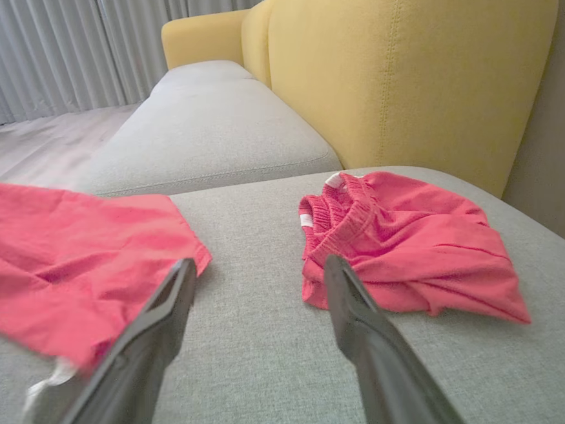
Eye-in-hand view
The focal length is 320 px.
Input: Depth to the spot at pixel x=490, y=139, please.
Output: 0.599m
Input: What depth does the camera see the spot at pixel x=445, y=377 at?
Output: 0.186m
Input: The spot at pixel x=52, y=172 or the spot at pixel x=202, y=148: which one is nearer the camera?
Output: the spot at pixel x=202, y=148
Input: Which one is deeper in the image, the spot at pixel x=440, y=237 or the spot at pixel x=132, y=163?
Output: the spot at pixel x=132, y=163
Input: For this image, determine the depth of the spot at pixel x=14, y=257.
Output: 0.259m
Input: Not the pixel distance, the real one: how far is the spot at pixel x=202, y=148 from the spot at pixel x=52, y=172?
Output: 1.543m
Input: How far is the spot at pixel x=490, y=139 from the spot at pixel x=14, y=257?
Output: 0.714m
